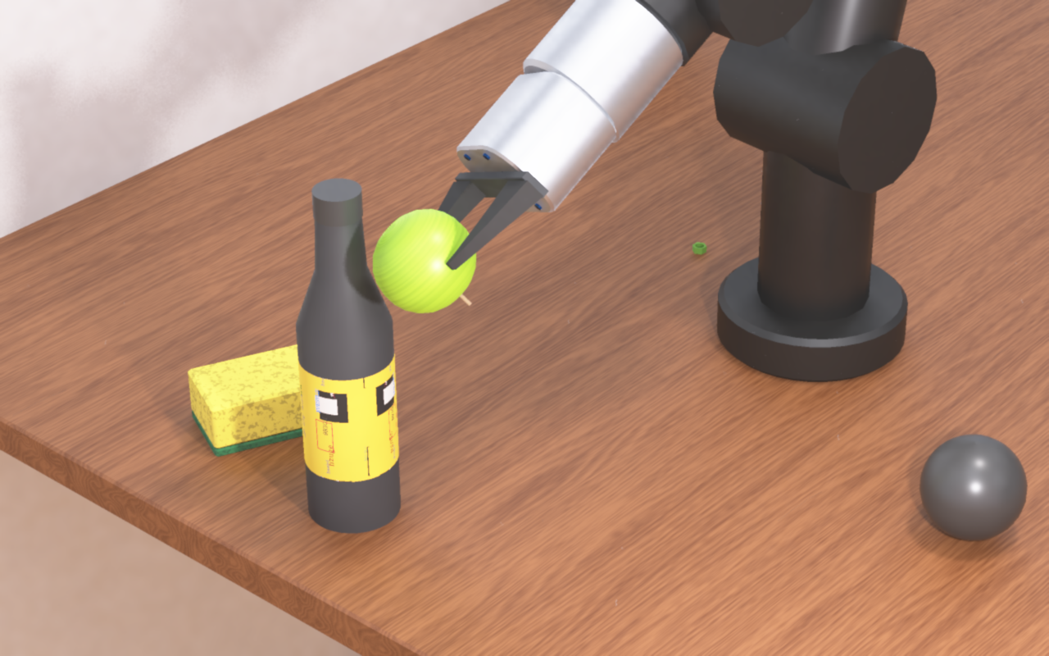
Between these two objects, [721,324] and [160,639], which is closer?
[721,324]

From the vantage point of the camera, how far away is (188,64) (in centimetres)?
196.4

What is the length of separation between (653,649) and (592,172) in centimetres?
61.7

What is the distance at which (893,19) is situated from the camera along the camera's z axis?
5.215 feet

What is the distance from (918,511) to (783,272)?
21.5cm

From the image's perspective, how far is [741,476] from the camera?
5.189ft

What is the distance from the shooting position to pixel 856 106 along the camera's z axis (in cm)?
156.9

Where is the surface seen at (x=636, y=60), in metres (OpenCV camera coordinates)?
(0.066, -0.159, 1.428)

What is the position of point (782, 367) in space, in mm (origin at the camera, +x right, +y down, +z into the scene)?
(180, 28, 1676)

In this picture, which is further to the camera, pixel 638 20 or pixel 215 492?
pixel 215 492

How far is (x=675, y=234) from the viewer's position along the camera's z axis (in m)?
1.865

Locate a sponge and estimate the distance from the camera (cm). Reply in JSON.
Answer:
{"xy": [247, 401], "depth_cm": 159.6}

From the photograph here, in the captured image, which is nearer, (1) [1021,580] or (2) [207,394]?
(1) [1021,580]

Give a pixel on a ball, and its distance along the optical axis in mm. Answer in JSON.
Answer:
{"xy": [973, 487], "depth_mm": 1478}

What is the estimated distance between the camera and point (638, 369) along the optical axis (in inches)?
66.81

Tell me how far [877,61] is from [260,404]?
46.5 centimetres

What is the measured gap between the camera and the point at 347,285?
145.4 cm

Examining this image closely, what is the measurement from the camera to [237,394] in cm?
160.2

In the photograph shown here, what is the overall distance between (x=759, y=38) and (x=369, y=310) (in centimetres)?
28.9
